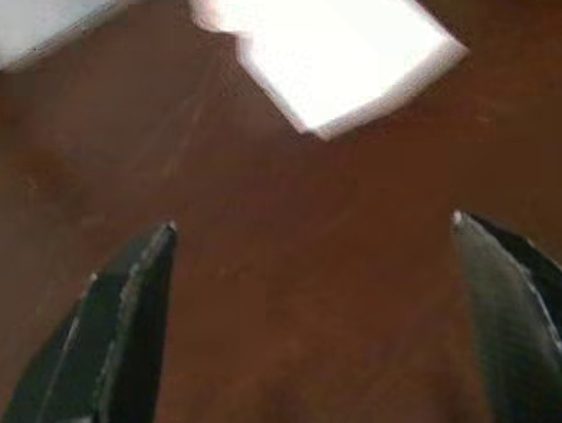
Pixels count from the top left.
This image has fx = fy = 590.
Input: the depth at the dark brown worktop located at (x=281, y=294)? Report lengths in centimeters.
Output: 24.6
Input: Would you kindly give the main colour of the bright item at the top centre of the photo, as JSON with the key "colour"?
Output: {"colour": "white"}
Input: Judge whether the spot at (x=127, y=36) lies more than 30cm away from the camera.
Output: yes
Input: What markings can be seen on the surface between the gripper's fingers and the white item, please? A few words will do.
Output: Faint scratches and smudges
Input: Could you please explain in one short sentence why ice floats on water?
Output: Ice floats because it is less dense than liquid water.
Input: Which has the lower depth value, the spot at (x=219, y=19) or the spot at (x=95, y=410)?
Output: spot at (x=95, y=410)
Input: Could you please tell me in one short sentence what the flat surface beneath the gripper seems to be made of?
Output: It seems to be made of wood, or something finished to look like it.
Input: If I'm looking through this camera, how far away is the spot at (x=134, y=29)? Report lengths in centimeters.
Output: 41.7
